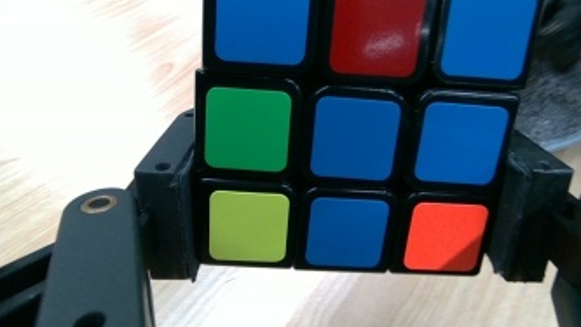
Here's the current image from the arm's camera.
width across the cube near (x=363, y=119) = 0.017 metres
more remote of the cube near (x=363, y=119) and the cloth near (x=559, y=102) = the cloth
